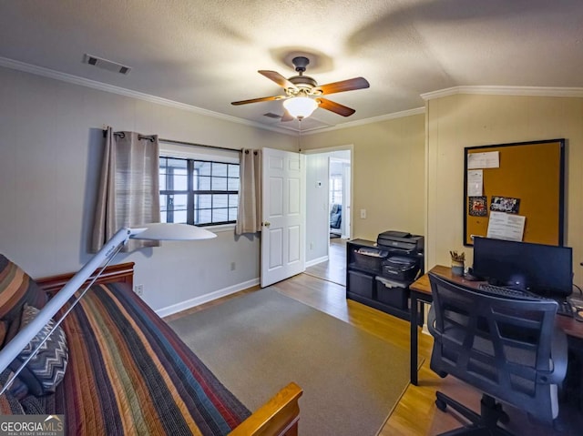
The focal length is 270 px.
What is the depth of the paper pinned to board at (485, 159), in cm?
238.9
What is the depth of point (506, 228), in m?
2.297
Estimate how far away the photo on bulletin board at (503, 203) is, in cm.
230.1
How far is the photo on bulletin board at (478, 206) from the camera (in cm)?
242.8
